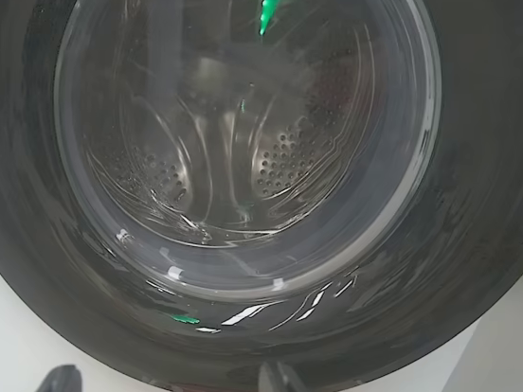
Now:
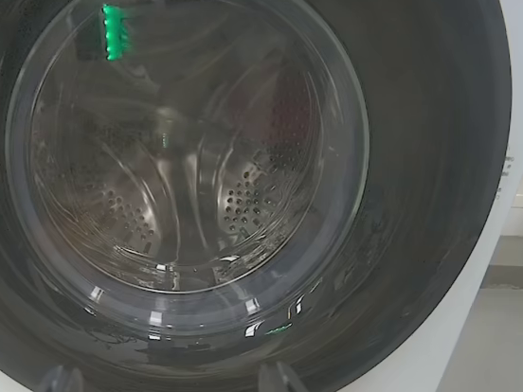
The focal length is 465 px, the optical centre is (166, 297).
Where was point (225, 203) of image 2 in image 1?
[259, 165]
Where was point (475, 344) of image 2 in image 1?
[498, 326]
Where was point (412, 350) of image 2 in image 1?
hidden
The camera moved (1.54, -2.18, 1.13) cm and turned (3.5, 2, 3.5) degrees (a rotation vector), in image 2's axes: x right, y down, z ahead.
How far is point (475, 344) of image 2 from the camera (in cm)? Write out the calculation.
Match in image 1: (498, 326)
Lens distortion: small
Without the rotation = (498, 326) rotated by (-3.5, -2, -3.5) degrees = (477, 334)
Shift in y = 334 - 344 = -10 px
Pixels from centre = 334 - 297 = 37 px
Depth = (focal length * move down - pixels from centre * move ahead) / shift = (465 * (-2.18) - 37 * 1.13) / (-10) = (-1013.7 - 41.81) / (-10) = -1055.51 / (-10) = 105.6 cm
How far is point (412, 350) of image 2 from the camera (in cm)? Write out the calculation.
Match in image 1: hidden, so can't triangulate
Depth by eye ≈ 49.3 cm
